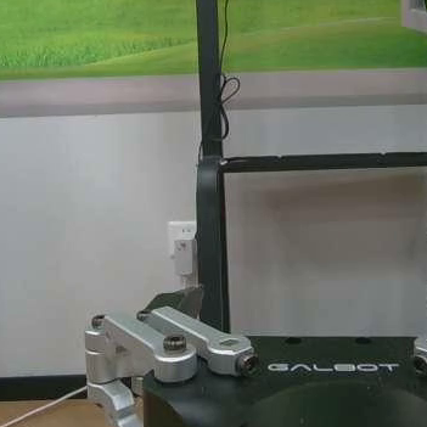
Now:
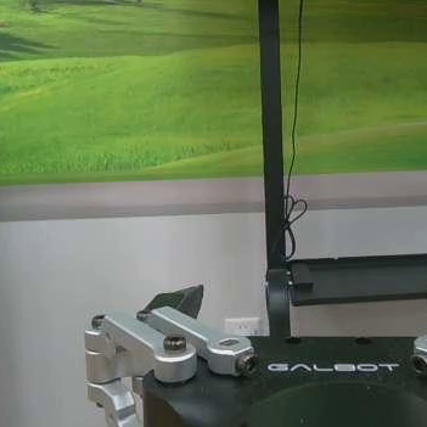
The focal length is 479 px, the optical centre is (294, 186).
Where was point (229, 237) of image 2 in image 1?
[171, 137]
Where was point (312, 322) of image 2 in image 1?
[257, 227]
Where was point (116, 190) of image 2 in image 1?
[55, 87]
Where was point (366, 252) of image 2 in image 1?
[312, 154]
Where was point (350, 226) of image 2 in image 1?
[296, 127]
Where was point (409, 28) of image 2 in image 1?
out of view
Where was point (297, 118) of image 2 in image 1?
[240, 13]
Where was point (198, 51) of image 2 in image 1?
out of view
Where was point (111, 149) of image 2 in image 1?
[50, 44]
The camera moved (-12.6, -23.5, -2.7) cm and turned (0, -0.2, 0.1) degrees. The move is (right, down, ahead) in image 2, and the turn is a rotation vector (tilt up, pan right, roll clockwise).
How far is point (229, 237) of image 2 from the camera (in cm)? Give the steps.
Match in image 1: (171, 137)
Lens distortion: small
Without the rotation = (171, 137) rotated by (0, 0.2, -0.1) degrees = (173, 137)
Parallax in y = 137 - 237 = -100 px
Pixels from centre = 137 - 186 = -49 px
Depth = (focal length · move down - pixels from centre · move ahead) / parallax = (479 · (-23.5) - (-49) · (-2.7)) / (-100) = (-11256.5 - 132.3) / (-100) = -11388.8 / (-100) = 113.9 cm
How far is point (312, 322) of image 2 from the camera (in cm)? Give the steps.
Match in image 1: (257, 227)
Lens distortion: small
Without the rotation = (257, 227) rotated by (0, 0.2, -0.1) degrees = (259, 227)
Parallax in y = 227 - 322 = -95 px
Pixels from centre = 227 - 186 = 41 px
Depth = (focal length · move down - pixels from centre · move ahead) / parallax = (479 · (-23.5) - 41 · (-2.7)) / (-95) = (-11256.5 - (-110.7)) / (-95) = -11145.8 / (-95) = 117.3 cm
